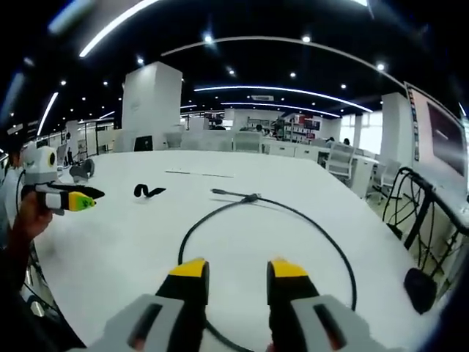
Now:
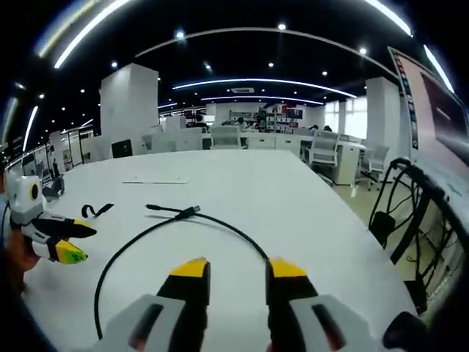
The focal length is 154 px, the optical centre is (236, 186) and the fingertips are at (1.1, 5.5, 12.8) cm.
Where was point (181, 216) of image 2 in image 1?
[246, 200]
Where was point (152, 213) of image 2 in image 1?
[217, 197]
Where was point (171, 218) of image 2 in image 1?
[236, 202]
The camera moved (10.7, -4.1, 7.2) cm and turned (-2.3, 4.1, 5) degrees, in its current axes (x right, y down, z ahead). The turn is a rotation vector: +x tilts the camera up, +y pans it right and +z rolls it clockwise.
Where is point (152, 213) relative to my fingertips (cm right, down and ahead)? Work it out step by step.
Same point in image 1: (217, 197)
Lens distortion: too large to triangulate
Depth by eye ≈ 30.4 cm
Right of the camera ≈ -18.6 cm
Down from the camera ≈ 6.1 cm
Offset = (right, down, depth) - fingertips = (-18.6, 6.1, 30.4) - (1.1, 5.5, 12.8) = (-19.7, 0.6, 17.6) cm
Between the fingers? no
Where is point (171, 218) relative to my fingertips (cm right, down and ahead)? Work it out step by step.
Same point in image 1: (236, 202)
Lens distortion: too large to triangulate
Depth by eye ≈ 27.8 cm
Right of the camera ≈ -12.8 cm
Down from the camera ≈ 6.3 cm
Offset = (right, down, depth) - fingertips = (-12.8, 6.3, 27.8) - (1.1, 5.5, 12.8) = (-13.9, 0.8, 15.0) cm
Between the fingers? no
